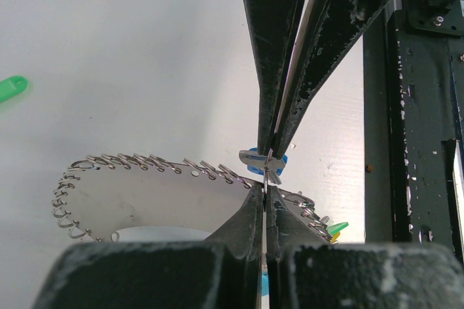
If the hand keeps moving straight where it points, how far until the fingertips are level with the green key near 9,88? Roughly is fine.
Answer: 133 mm
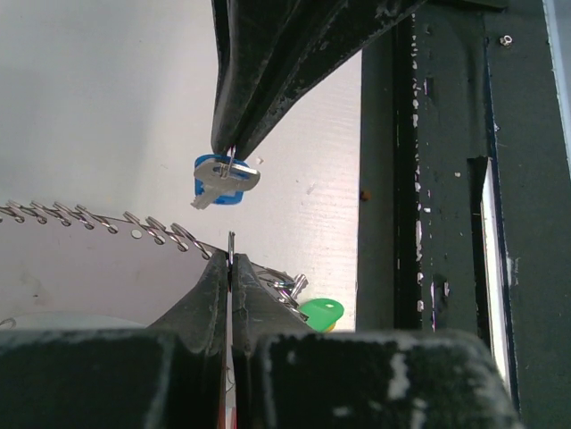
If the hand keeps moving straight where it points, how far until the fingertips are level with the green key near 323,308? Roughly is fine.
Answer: 21 mm
